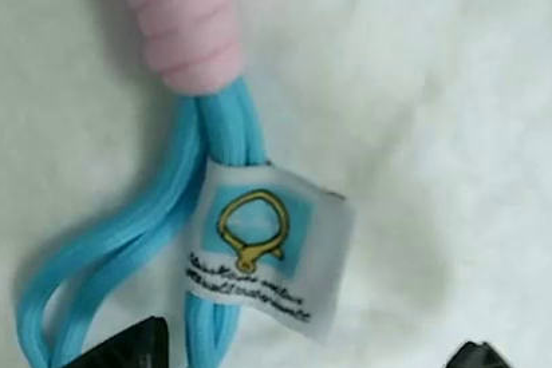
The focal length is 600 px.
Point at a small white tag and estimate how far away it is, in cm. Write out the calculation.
Location: (264, 273)
Opposite edges: (253, 305), (288, 173)
Apparent size = √((288 − 253)² + (305 − 173)²) = 137 px
Actual size ≈ 3.2 cm
Distance = focal length × actual size ÷ apparent size = 600 × 3.2 ÷ 137 = 14.0 cm
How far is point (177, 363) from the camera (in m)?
0.171
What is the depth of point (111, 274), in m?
0.153
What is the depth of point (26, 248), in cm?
15.8
